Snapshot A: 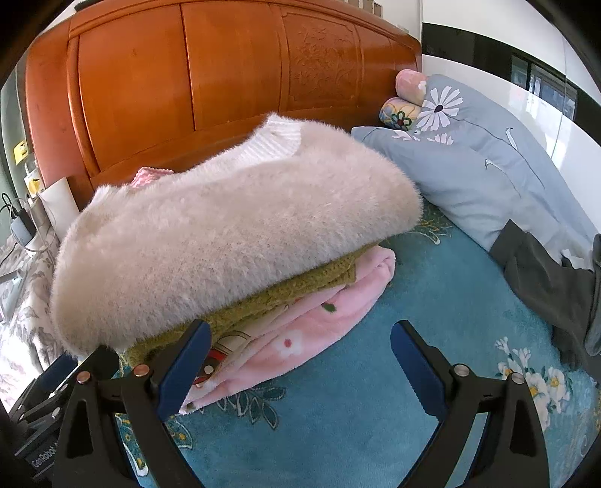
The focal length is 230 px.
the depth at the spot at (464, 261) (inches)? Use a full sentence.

The distance between the lens and the spot at (464, 261) is 12.2 inches.

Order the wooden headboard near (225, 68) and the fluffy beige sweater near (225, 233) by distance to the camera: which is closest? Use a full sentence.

Of the wooden headboard near (225, 68) and the fluffy beige sweater near (225, 233), the camera is closer to the fluffy beige sweater.

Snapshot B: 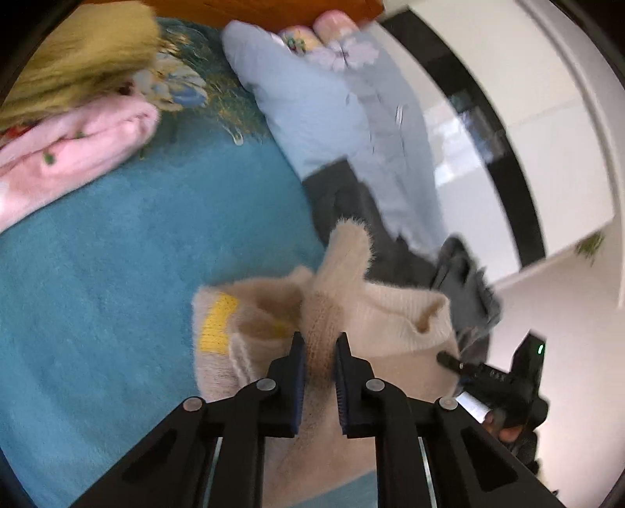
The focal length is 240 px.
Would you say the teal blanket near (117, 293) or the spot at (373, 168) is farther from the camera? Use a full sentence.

Looking at the teal blanket near (117, 293) and the spot at (373, 168), the one further back is the spot at (373, 168).

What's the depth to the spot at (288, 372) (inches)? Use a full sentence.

In camera coordinates, the spot at (288, 372) has a depth of 3.4 inches.

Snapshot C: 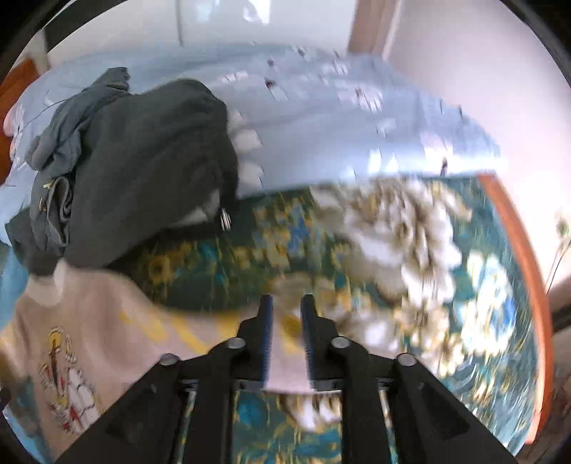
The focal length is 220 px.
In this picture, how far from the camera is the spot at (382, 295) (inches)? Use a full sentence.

The spot at (382, 295) appears at a camera distance of 10.0 inches.

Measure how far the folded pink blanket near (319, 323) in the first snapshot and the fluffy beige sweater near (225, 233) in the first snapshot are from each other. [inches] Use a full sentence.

A straight line from the folded pink blanket near (319, 323) in the first snapshot to the fluffy beige sweater near (225, 233) in the first snapshot would be 5.6 inches long.

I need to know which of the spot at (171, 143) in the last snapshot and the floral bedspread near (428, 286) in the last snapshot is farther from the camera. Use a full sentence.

Looking at the spot at (171, 143) in the last snapshot and the floral bedspread near (428, 286) in the last snapshot, the one further back is the floral bedspread near (428, 286) in the last snapshot.

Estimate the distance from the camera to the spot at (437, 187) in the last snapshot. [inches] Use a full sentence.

The photo places the spot at (437, 187) in the last snapshot at a depth of 13.7 inches.

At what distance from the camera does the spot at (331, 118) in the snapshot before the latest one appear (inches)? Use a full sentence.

The spot at (331, 118) in the snapshot before the latest one is at a depth of 14.3 inches.

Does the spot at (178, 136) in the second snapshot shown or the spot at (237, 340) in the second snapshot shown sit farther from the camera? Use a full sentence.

From the camera's viewpoint, the farther of the spot at (178, 136) in the second snapshot shown and the spot at (237, 340) in the second snapshot shown is the spot at (178, 136) in the second snapshot shown.

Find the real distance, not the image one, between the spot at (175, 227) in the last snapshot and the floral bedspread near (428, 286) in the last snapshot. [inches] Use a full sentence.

The 3D distance between the spot at (175, 227) in the last snapshot and the floral bedspread near (428, 286) in the last snapshot comes to 14.3 inches.

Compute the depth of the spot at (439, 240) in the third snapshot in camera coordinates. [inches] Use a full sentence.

Seen from the camera, the spot at (439, 240) in the third snapshot lies at a depth of 11.5 inches.

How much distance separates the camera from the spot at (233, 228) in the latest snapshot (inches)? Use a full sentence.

The estimated depth of the spot at (233, 228) in the latest snapshot from the camera is 11.1 inches.

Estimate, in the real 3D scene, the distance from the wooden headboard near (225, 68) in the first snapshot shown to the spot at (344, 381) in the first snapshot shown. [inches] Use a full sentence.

The straight-line distance between the wooden headboard near (225, 68) in the first snapshot shown and the spot at (344, 381) in the first snapshot shown is 25.6 inches.

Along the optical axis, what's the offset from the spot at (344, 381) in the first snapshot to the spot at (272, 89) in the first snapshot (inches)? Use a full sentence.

With the spot at (344, 381) in the first snapshot set to zero depth, the spot at (272, 89) in the first snapshot sits at 12.4 inches.

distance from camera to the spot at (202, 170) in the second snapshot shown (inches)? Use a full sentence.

The spot at (202, 170) in the second snapshot shown is at a depth of 10.4 inches.

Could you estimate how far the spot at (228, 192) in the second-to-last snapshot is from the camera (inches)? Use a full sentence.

The distance between the lens and the spot at (228, 192) in the second-to-last snapshot is 11.2 inches.

